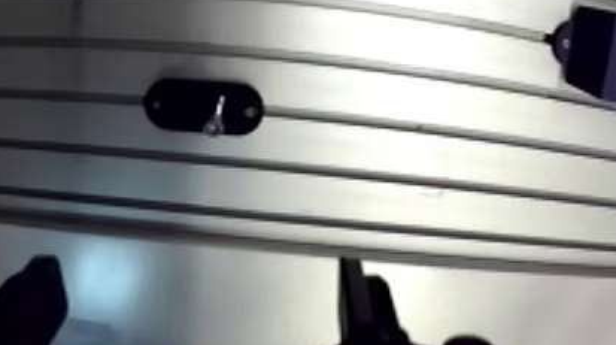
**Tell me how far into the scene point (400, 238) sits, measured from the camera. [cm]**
~54.4 cm

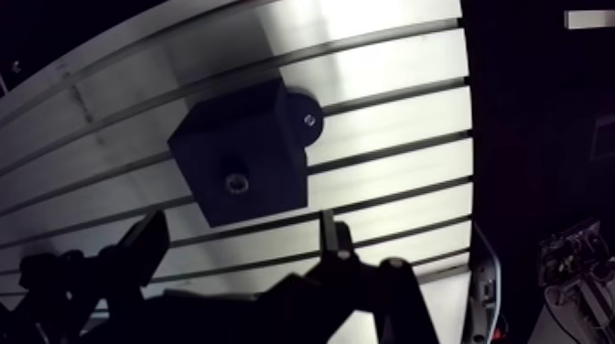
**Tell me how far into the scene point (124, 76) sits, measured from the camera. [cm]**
~25.4 cm

